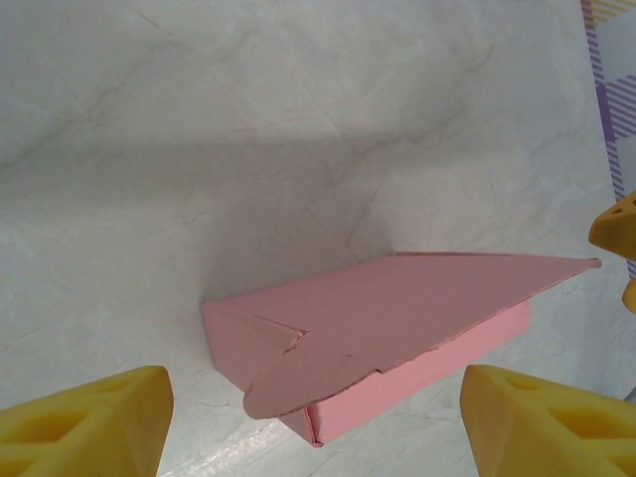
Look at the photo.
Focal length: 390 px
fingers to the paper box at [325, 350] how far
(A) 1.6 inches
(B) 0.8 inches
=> A
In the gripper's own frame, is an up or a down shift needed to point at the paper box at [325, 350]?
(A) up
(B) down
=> B
